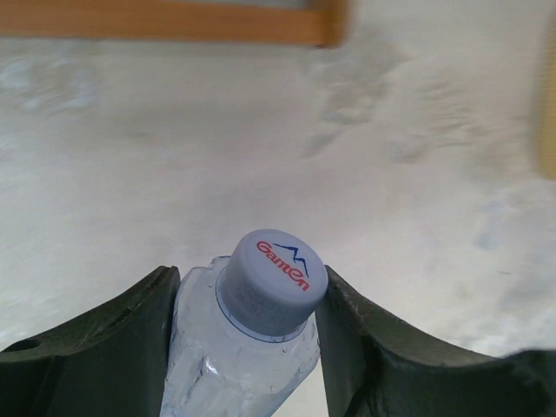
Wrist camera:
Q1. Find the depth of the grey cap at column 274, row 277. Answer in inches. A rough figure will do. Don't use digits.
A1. five inches

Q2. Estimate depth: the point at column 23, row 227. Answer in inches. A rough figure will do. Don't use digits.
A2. eight inches

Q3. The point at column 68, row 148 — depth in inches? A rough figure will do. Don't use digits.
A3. eight inches

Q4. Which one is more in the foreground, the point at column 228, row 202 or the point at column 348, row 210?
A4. the point at column 228, row 202

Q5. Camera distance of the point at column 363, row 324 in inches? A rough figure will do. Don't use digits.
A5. three inches

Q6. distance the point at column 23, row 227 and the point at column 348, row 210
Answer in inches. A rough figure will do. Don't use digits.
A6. nine inches

